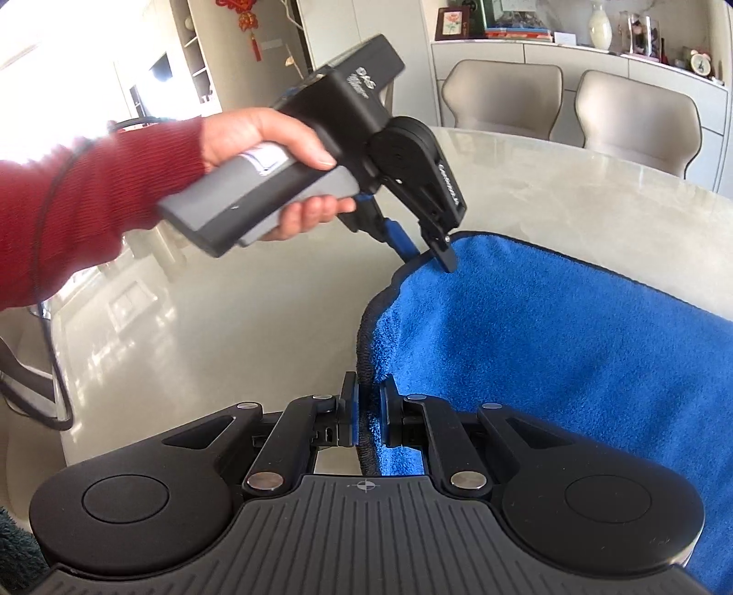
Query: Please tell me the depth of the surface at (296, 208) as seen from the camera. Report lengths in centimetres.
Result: around 19.8 cm
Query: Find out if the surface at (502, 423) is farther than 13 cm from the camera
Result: no
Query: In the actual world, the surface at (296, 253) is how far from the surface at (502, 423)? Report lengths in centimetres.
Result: around 34.1 cm
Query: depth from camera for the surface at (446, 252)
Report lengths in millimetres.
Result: around 267 mm
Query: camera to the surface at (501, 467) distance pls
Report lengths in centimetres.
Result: around 6.7 cm
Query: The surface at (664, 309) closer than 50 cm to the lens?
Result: yes
